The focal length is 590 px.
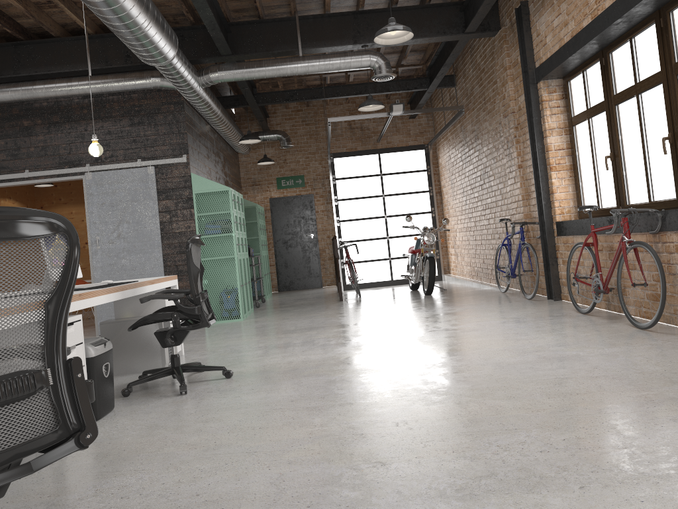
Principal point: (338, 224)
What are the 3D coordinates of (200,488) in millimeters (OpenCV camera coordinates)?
(-549, 1041, 2321)

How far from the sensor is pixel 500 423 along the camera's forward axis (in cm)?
273

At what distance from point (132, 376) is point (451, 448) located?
3.18m

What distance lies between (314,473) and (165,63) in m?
5.22

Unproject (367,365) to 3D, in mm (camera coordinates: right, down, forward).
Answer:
(207, 1034, 4311)

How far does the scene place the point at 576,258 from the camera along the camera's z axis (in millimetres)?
6320

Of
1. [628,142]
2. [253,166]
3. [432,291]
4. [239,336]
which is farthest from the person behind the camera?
[253,166]

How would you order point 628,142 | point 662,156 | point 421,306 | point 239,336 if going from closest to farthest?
point 662,156 → point 628,142 → point 239,336 → point 421,306

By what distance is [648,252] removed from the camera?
4501 mm

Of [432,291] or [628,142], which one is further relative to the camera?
[432,291]

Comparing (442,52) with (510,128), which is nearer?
(510,128)

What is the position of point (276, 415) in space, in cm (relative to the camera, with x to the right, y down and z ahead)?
(-34, 105, 323)

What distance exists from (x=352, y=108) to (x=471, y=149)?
3875 millimetres

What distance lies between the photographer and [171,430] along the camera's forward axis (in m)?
3.16

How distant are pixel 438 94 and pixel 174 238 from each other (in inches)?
268

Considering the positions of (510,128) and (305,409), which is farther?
(510,128)

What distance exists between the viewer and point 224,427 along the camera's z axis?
3106 mm

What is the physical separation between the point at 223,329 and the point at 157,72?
3387mm

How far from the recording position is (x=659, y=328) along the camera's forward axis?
4598mm

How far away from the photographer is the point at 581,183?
21.7 feet

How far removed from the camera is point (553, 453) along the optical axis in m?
2.31

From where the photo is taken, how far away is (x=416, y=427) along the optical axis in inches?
110

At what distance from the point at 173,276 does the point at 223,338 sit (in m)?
1.26
